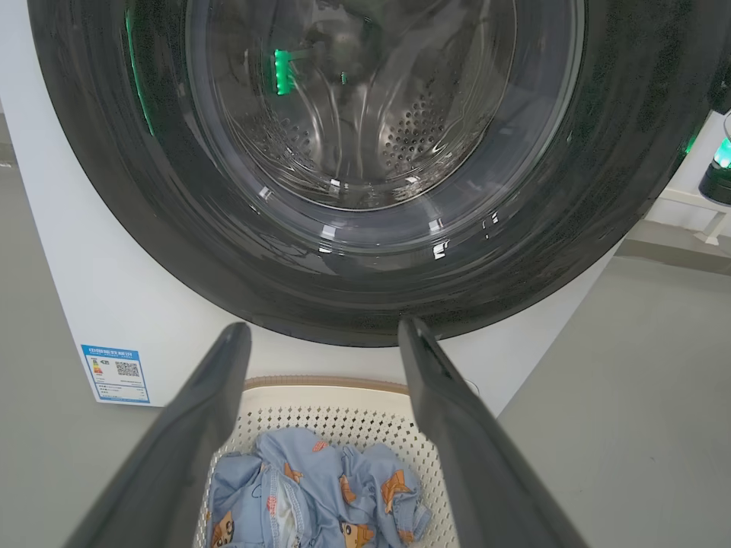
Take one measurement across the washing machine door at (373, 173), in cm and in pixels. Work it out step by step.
Physical size ≈ 46.0 cm
Edges: (86, 173), (672, 173)
Apparent size = 672 - 86 = 586 px
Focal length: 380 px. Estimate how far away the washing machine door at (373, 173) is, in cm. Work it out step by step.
Depth = focal length · physical size / apparent size = 380 · 46.0 / 586 = 29.8 cm
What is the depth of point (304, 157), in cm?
35.9
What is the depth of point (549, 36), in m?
0.280
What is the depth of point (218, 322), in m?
0.414
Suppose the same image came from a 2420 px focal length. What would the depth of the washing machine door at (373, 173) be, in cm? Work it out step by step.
Depth = focal length · physical size / apparent size = 2420 · 46.0 / 586 = 190.0 cm
